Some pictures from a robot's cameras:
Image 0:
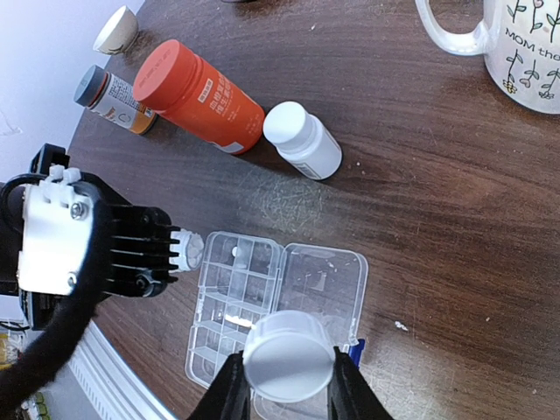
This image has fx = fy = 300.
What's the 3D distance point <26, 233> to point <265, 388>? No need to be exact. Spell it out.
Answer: Twelve centimetres
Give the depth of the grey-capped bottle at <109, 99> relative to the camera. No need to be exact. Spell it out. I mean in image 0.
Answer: Twenty-nine centimetres
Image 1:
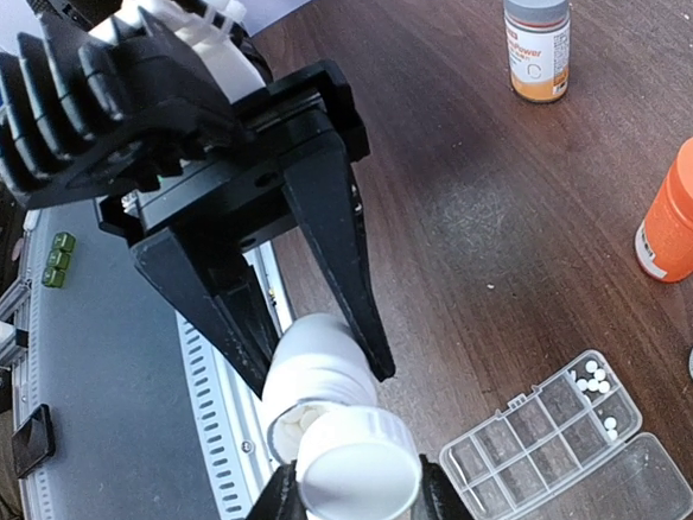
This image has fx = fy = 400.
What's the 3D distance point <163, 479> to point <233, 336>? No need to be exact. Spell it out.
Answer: Thirty-two centimetres
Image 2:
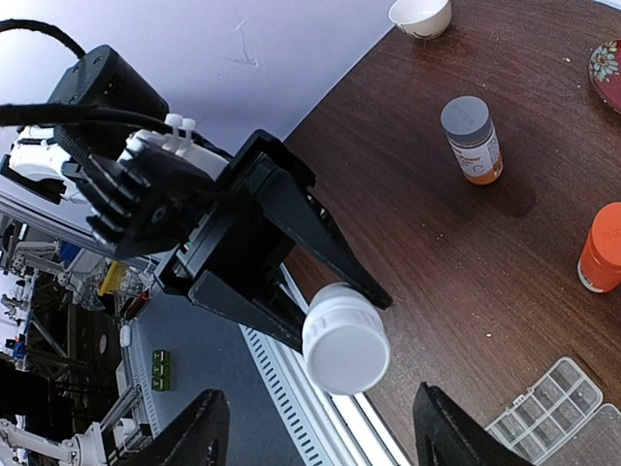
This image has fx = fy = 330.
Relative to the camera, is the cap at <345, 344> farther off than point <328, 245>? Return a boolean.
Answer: False
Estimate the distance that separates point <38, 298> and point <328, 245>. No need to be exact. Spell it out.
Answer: Four hundred fifty-two centimetres
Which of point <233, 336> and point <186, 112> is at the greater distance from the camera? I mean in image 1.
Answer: Point <233, 336>
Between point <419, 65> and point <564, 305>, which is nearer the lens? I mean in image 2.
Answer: Point <564, 305>
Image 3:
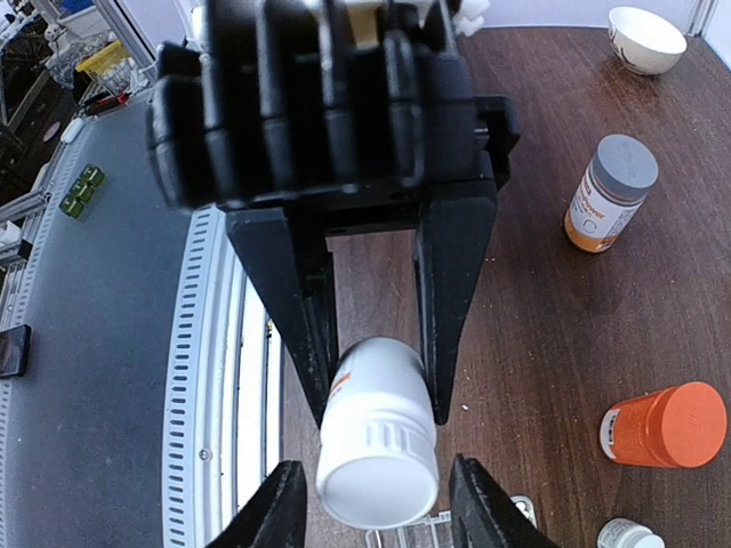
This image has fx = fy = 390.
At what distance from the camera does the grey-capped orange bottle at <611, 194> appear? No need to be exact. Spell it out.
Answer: Twenty-four centimetres
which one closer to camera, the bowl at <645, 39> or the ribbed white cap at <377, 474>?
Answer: The ribbed white cap
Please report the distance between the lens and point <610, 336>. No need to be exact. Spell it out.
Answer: Twenty-nine centimetres
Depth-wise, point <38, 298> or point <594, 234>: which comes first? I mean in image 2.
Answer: Point <594, 234>
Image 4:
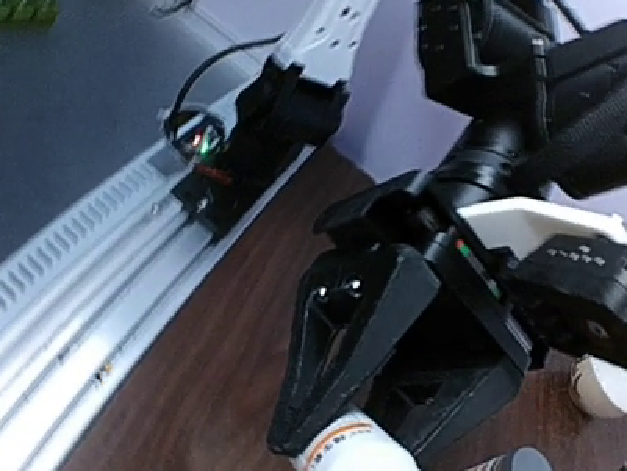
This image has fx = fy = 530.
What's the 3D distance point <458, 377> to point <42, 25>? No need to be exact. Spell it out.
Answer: Sixty-two centimetres
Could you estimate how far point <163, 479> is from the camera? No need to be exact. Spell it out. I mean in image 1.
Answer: Thirty-three centimetres
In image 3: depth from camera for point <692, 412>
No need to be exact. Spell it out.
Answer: Sixteen centimetres
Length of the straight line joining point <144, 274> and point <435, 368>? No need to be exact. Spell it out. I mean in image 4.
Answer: Thirty centimetres
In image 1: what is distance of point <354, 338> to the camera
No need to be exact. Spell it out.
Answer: Thirteen centimetres
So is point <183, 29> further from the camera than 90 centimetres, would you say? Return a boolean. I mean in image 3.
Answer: False
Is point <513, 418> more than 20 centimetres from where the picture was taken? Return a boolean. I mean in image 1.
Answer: True
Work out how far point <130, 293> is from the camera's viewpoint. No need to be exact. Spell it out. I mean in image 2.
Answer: Seventy-nine centimetres
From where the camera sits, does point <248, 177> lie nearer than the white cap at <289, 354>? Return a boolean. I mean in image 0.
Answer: False
